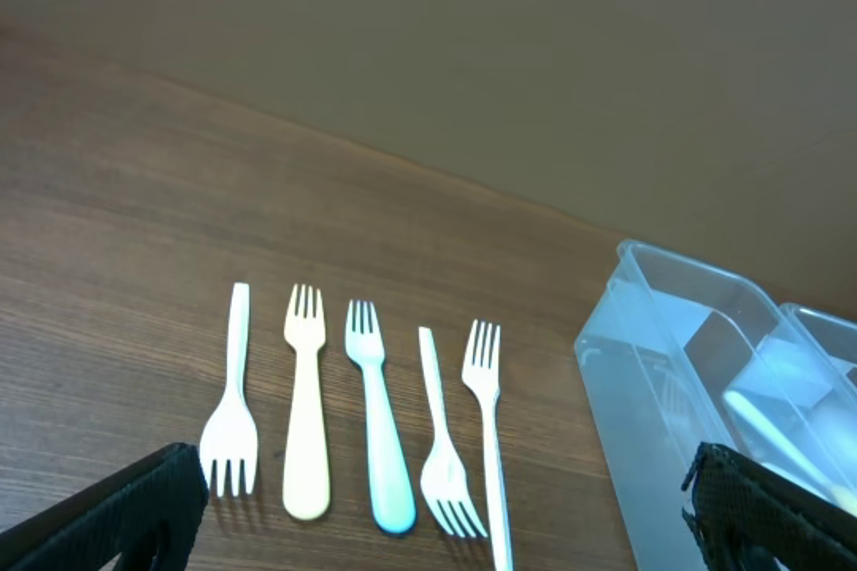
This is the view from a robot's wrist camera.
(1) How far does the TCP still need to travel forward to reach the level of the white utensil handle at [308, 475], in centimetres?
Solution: 12 cm
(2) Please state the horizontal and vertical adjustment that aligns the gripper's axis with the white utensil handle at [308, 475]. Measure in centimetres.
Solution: left: 7 cm, down: 13 cm
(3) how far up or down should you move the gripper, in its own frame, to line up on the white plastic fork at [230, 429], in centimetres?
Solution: down: 11 cm
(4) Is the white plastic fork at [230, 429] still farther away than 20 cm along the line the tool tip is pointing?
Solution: no
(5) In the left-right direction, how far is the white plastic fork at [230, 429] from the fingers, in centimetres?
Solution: left: 11 cm
